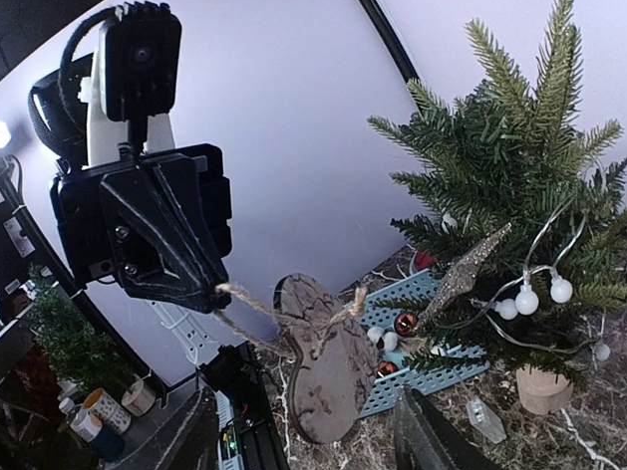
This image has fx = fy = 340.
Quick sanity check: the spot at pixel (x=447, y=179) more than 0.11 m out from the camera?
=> yes
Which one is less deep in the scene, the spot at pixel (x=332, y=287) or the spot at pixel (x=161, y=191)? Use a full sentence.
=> The nearer to the camera, of the spot at pixel (x=332, y=287) and the spot at pixel (x=161, y=191), is the spot at pixel (x=161, y=191).
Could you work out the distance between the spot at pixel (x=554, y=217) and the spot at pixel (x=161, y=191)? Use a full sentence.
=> The Euclidean distance from the spot at pixel (x=554, y=217) to the spot at pixel (x=161, y=191) measures 0.214 m.
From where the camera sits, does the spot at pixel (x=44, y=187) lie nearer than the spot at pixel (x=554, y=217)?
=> no
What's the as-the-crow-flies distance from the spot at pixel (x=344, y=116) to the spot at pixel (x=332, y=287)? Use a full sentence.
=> Measured point to point, the spot at pixel (x=344, y=116) and the spot at pixel (x=332, y=287) are 0.439 m apart.
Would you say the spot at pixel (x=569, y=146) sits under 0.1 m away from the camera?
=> no
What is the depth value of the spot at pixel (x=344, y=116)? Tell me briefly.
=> The depth of the spot at pixel (x=344, y=116) is 0.808 m.
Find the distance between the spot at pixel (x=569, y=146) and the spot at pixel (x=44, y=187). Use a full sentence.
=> The distance separating the spot at pixel (x=569, y=146) and the spot at pixel (x=44, y=187) is roughly 0.909 m.
